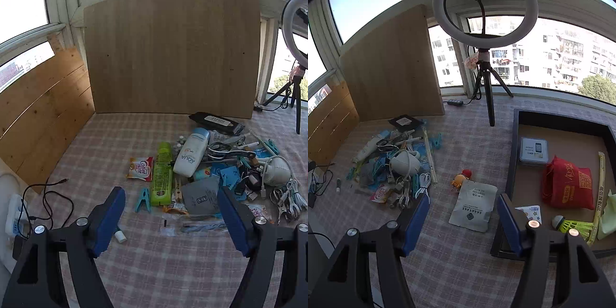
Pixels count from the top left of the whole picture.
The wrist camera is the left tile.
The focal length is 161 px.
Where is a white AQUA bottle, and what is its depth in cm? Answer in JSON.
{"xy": [191, 155], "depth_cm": 31.2}
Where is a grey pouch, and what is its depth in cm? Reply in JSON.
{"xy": [201, 198], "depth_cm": 28.0}
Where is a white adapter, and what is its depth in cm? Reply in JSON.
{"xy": [277, 171], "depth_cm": 26.0}
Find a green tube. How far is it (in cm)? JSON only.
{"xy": [162, 175], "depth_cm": 33.5}
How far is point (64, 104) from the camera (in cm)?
41.7
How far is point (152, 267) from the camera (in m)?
0.213
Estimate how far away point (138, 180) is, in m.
0.342
